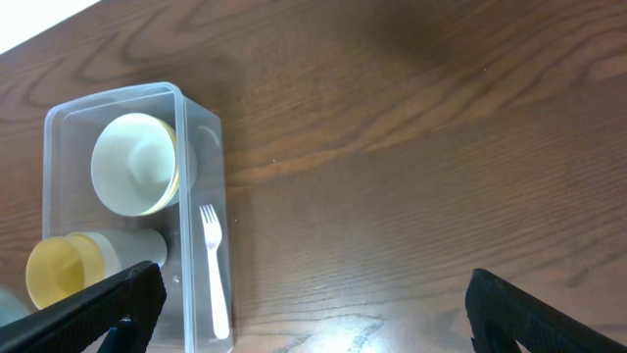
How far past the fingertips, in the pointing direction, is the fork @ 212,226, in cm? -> Still 23.2 cm.
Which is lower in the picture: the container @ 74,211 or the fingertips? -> In the picture, the fingertips appear lower than the container @ 74,211.
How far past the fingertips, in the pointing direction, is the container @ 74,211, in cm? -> Still 23.6 cm.
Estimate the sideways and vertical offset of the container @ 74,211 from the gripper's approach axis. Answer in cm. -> It's 27.1 cm left and 11.5 cm down.
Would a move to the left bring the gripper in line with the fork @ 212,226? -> yes
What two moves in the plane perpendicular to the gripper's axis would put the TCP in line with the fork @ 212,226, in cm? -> The gripper should go 11.4 cm left and 13.3 cm down.
